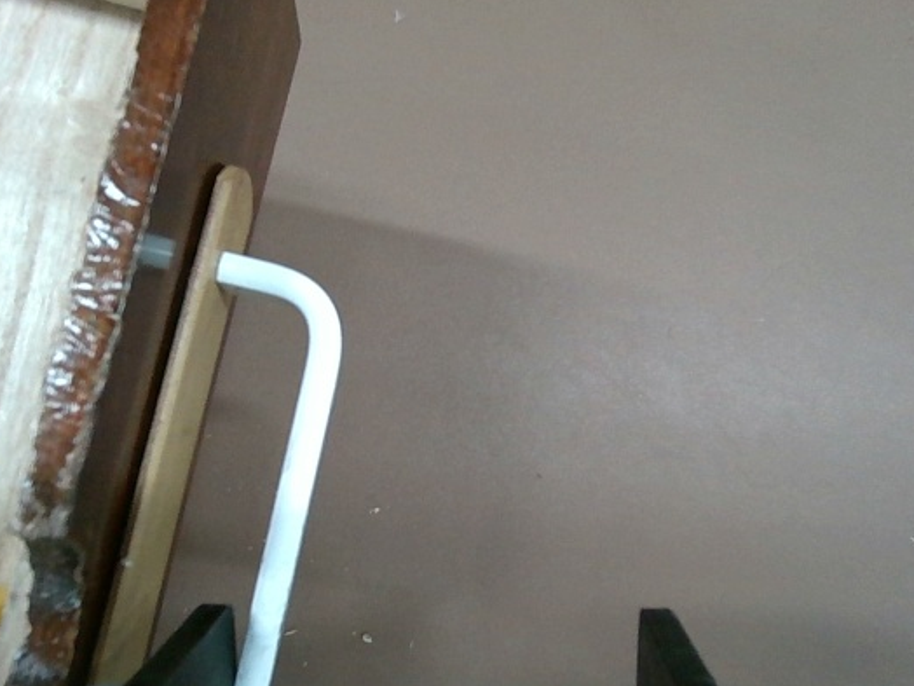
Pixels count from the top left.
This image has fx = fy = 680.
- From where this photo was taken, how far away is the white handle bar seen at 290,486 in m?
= 0.142
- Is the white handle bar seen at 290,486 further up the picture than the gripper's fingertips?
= yes
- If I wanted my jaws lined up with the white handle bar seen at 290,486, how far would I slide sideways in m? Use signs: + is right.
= -0.030
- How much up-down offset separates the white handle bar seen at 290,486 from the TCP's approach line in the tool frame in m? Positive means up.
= +0.043
